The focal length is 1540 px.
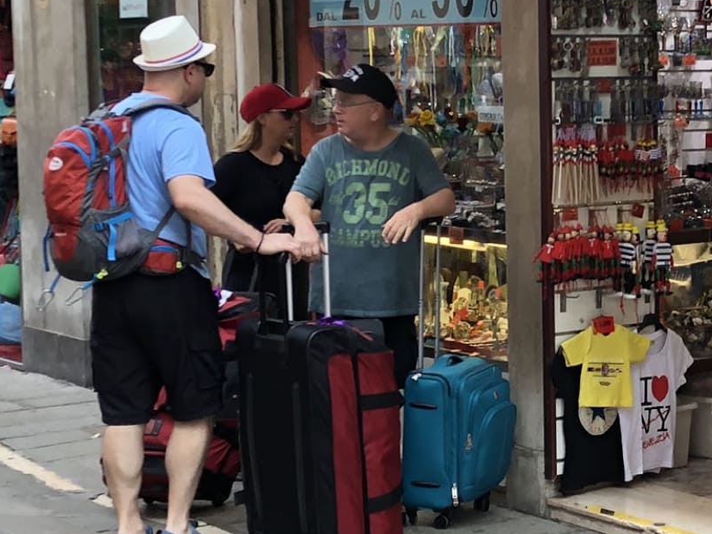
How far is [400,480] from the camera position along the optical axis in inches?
232

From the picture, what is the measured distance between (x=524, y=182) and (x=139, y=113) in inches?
69.1

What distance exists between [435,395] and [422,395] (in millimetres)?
63

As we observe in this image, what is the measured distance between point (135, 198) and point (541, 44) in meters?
1.89

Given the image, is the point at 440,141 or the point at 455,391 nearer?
the point at 455,391

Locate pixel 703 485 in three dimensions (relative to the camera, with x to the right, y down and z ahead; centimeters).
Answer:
(158, 99, 701)

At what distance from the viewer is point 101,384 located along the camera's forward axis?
6.01 m

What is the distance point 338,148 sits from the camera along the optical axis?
6.69 m

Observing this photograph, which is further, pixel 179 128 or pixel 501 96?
pixel 501 96

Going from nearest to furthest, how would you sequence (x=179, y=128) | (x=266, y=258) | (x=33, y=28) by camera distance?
(x=179, y=128) → (x=266, y=258) → (x=33, y=28)

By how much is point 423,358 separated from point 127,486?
6.00 feet

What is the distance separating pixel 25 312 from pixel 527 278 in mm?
5074

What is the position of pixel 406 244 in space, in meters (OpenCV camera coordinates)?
(0.22, -0.10, 6.59)

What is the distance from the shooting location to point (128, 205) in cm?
586

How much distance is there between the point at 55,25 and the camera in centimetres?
1009

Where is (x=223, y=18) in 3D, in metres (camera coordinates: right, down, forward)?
(-0.74, -1.39, 8.56)

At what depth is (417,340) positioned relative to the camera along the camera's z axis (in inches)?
280

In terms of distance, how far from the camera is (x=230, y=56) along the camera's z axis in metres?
8.55

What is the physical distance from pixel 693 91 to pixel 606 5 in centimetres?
98

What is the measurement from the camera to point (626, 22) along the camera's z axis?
6.97 m

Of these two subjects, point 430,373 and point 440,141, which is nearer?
point 430,373

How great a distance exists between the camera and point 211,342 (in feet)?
19.7

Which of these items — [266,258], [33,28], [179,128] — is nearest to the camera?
[179,128]
